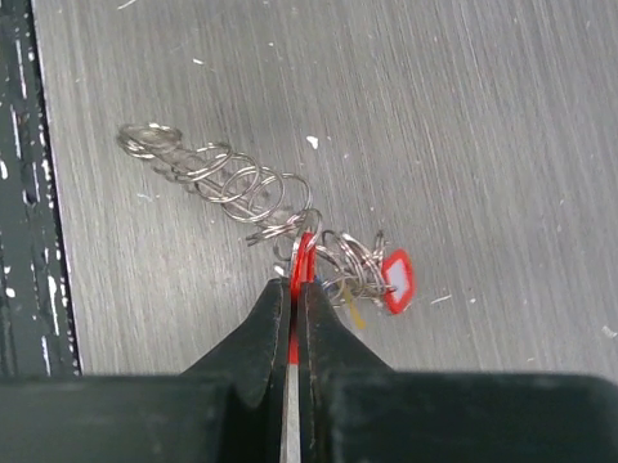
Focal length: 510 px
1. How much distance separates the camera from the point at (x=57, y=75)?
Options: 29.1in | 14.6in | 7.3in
14.6in
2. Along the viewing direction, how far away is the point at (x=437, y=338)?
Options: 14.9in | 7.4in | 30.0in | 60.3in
14.9in
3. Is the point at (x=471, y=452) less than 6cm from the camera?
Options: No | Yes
Yes
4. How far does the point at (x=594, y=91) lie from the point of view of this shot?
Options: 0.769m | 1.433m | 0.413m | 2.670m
0.413m
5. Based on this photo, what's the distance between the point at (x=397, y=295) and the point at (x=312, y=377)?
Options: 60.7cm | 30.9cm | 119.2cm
30.9cm
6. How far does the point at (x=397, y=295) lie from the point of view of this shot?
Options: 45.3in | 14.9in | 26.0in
14.9in
